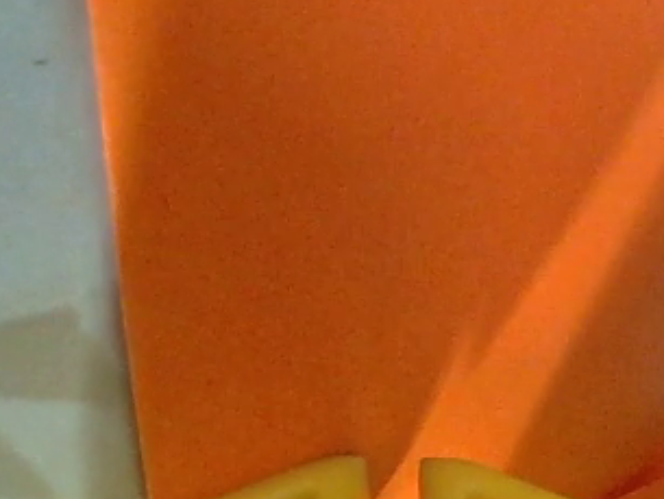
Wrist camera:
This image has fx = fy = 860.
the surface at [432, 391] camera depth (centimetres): 9.7
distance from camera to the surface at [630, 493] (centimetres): 13.9
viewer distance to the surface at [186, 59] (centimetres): 6.5
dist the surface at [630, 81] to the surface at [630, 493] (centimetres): 7.2
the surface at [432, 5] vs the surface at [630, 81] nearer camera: surface at [432, 5]
